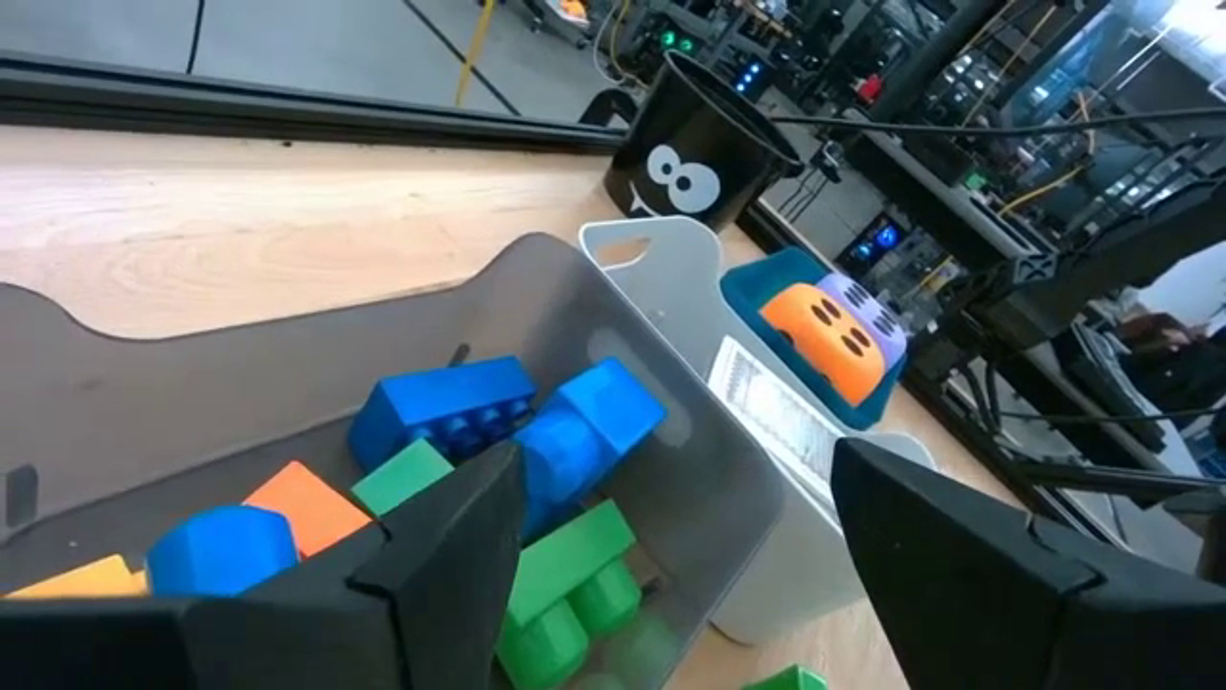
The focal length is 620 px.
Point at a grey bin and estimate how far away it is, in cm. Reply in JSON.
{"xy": [150, 424], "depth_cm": 16.6}
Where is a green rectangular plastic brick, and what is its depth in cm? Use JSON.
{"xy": [414, 468], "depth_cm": 19.1}
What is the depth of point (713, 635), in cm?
27.1
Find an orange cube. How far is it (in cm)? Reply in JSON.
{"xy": [295, 495], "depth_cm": 17.0}
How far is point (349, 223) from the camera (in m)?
0.316
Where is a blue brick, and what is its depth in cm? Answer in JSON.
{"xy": [456, 405], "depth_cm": 22.1}
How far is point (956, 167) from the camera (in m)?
0.975
